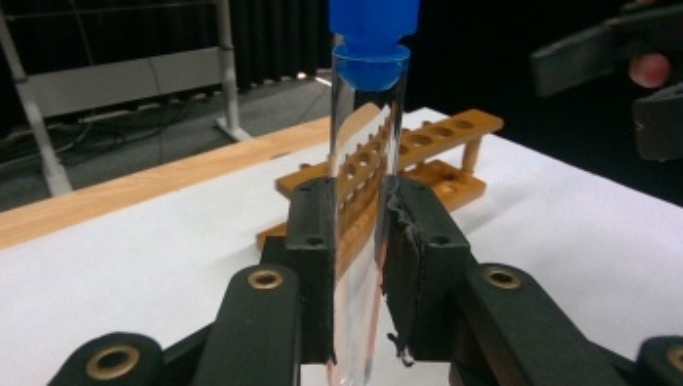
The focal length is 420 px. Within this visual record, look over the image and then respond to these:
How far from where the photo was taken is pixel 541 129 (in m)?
1.049

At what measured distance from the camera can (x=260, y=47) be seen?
239.5 centimetres

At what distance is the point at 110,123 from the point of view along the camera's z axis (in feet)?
6.492

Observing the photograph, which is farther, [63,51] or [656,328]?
[63,51]

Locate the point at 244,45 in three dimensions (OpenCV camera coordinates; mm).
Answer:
(-534, -812, 2311)

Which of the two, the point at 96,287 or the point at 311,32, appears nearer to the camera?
the point at 96,287

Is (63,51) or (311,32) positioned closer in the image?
(63,51)

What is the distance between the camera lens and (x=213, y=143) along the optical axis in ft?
6.167

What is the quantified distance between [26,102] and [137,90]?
383 mm

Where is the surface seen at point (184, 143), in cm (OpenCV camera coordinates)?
(-70.5, -22.3, 186.0)

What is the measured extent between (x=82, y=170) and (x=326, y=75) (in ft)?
5.359

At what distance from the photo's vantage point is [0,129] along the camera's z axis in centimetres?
177.4

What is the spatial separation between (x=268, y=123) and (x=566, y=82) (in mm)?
1922

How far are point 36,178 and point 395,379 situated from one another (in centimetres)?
179.5

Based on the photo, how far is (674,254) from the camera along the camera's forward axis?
398 mm

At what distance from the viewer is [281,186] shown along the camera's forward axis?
0.297m

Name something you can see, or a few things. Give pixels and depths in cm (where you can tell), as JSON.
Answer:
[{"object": "wooden rack", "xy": [436, 156]}, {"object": "blue cap", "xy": [375, 6], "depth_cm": 6.2}]

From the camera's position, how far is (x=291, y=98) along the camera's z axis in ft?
7.850
